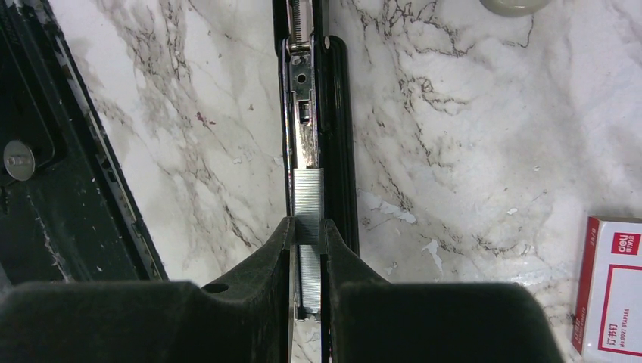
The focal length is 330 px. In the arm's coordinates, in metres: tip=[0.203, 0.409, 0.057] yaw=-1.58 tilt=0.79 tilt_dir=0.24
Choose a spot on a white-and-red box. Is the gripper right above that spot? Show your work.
White-and-red box: at (607, 329)
Spot straight below the gripper: (332, 208)
Gap right in the picture ≈ 0.134 m
Gap up in the picture ≈ -0.051 m
Picture right, in the arm's axes = (cos(yaw), sin(yaw)) = (cos(-1.58), sin(-1.58)) = (-0.009, -1.000)
Picture up, in the arm's axes = (-sin(yaw), cos(yaw)) = (1.000, -0.009)
Move = gap right * picture right + gap up * picture up = 0.134 * (-0.009, -1.000) + (-0.051) * (1.000, -0.009) = (-0.052, -0.134) m
Goal = tip + move = (0.203, 0.409) + (-0.052, -0.134) = (0.151, 0.275) m
Distance to move = sqrt((-0.052)^2 + (-0.134)^2) = 0.144 m
Lined up (within 0.02 m)? 0.144 >= 0.02, so no
